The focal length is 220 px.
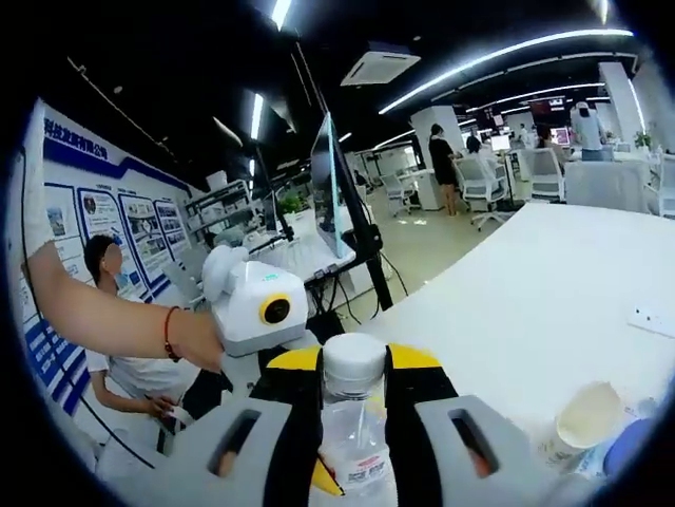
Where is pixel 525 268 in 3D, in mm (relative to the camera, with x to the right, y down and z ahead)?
(389, 51, 376)

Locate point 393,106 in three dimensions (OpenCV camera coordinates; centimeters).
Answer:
(108.0, -340.6, 458.6)

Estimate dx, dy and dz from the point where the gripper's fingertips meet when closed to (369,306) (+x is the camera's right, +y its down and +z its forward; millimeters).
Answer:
(161, 468, 1731)

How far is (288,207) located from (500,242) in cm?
237.6

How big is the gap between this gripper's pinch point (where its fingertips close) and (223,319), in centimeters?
10.4

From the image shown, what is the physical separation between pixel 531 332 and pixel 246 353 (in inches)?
14.59

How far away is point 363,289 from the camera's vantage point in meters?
2.101

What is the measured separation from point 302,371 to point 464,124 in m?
6.325

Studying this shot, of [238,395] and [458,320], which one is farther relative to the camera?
[458,320]

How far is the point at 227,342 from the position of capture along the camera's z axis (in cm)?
13.3

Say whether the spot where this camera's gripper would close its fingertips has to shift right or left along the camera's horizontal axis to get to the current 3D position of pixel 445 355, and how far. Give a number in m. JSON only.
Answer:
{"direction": "right", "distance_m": 0.132}

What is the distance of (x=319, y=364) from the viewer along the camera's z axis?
89 mm

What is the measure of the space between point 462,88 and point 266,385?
6507 mm

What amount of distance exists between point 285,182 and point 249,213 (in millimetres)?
1164

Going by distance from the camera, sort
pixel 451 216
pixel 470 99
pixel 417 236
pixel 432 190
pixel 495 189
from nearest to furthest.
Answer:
pixel 495 189, pixel 417 236, pixel 451 216, pixel 432 190, pixel 470 99

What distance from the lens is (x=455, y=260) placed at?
2099 millimetres

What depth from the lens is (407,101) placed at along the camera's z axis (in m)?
4.499

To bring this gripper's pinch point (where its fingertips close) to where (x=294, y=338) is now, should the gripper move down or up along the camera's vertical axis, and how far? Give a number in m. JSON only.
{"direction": "down", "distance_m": 0.025}

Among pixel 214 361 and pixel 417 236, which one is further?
pixel 417 236

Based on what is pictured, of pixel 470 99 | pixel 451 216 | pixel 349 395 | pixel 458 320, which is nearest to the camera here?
pixel 349 395

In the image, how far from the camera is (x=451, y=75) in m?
3.375

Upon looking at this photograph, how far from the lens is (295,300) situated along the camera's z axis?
0.530 feet

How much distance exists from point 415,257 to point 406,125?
4.331m

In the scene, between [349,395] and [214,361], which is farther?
[214,361]

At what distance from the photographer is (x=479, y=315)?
327 millimetres

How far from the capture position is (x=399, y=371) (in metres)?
0.082

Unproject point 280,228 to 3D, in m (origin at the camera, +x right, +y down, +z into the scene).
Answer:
(-0.428, -0.106, 1.321)
